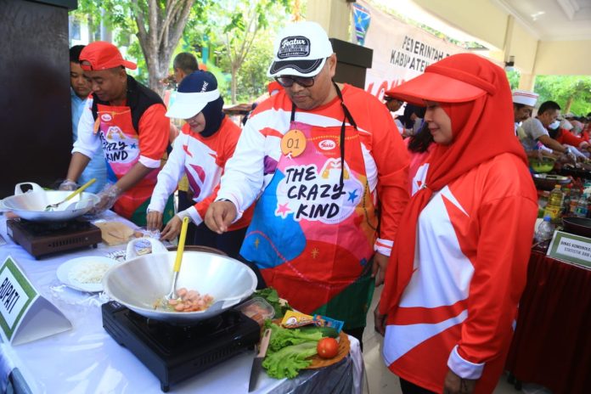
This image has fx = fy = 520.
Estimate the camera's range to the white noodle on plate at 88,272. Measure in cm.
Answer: 144 cm
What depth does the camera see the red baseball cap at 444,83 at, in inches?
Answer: 52 in
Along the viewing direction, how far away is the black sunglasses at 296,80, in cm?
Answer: 152 cm
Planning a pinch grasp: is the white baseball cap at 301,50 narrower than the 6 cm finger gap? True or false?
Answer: false
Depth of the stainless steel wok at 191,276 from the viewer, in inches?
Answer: 48 in
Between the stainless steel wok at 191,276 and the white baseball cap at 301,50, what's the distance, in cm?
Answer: 70 cm
